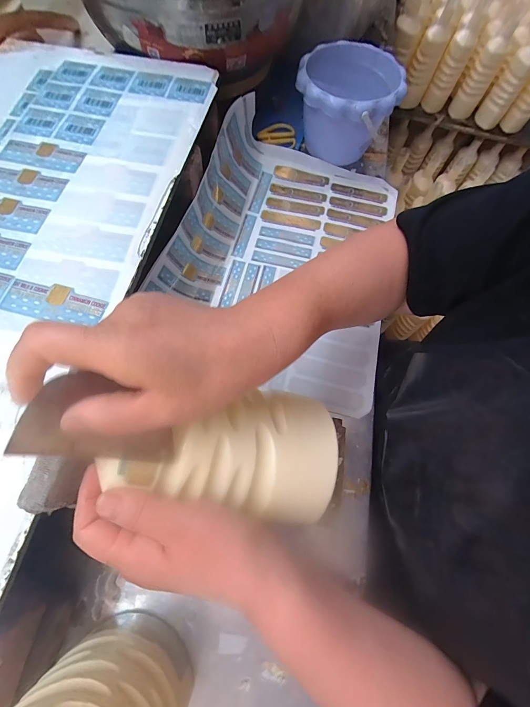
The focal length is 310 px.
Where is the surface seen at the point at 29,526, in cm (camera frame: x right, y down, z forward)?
(-17.1, 12.6, 22.8)

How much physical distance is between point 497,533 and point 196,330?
22.9 cm

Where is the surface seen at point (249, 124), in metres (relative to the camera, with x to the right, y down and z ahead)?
(-0.024, -0.353, 0.483)

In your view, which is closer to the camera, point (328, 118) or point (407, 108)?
point (328, 118)

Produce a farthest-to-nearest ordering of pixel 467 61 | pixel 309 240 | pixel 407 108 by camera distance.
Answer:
pixel 407 108 → pixel 467 61 → pixel 309 240

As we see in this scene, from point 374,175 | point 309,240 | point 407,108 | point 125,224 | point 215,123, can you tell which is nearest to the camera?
point 125,224

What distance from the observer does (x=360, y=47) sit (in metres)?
0.47

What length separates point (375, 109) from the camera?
1.392 feet

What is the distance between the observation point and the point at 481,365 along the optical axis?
0.23 m

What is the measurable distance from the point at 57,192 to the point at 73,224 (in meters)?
0.05

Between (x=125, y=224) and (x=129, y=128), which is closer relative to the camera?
(x=125, y=224)

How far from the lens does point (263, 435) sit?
23.5 cm

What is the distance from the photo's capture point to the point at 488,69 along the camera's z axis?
3.153 feet

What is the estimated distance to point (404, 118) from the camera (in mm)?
1054

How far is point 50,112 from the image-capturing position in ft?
1.21

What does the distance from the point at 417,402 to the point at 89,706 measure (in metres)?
0.31

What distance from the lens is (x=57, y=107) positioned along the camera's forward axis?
37.2 cm

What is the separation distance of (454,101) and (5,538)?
1482mm

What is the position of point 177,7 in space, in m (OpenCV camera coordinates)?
(-0.098, -0.389, 0.353)

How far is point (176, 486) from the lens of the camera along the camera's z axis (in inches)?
8.21

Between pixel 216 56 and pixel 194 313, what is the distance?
1.380 ft

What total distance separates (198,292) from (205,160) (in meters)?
0.17
